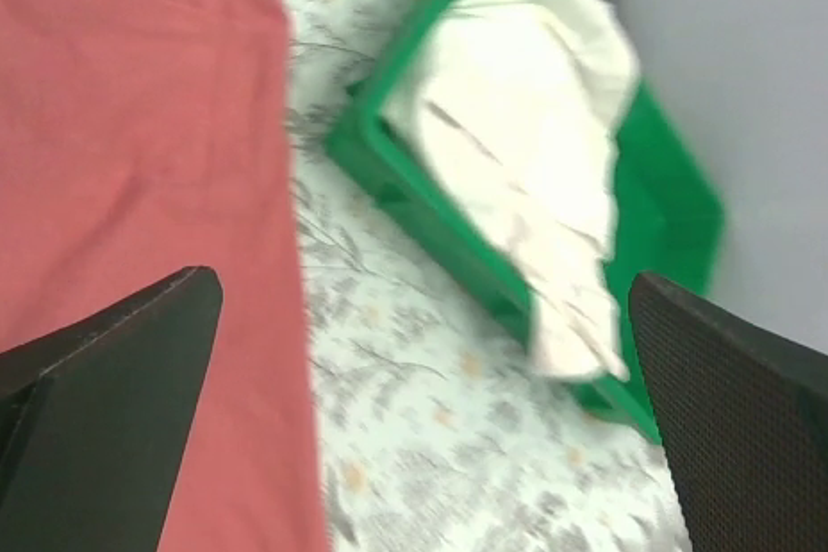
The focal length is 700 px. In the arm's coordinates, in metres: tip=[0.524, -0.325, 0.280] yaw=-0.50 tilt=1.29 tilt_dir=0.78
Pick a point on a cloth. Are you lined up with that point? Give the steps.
Cloth: pixel (75, 74)
Spot straight below the gripper: (54, 347)
Error right in the image ≈ -0.011 m (as if seen from straight overhead; perspective puts the point's pixel right of the landing spot)
Error up in the image ≈ 0.126 m
Image right, in the arm's axes = (cos(yaw), sin(yaw)) = (cos(-0.50), sin(-0.50)) = (0.878, -0.479)
Image up, in the arm's axes = (-sin(yaw), cos(yaw)) = (0.479, 0.878)
Move = error right × image right + error up × image up = -0.011 × (0.878, -0.479) + 0.126 × (0.479, 0.878) = (0.051, 0.116) m
New position = tip + move = (0.524, -0.325) + (0.051, 0.116) = (0.575, -0.209) m
Length of the move = √(0.051² + 0.116²) = 0.127 m
Lined up (within 0.02 m)? 0.127 ≥ 0.02, so no
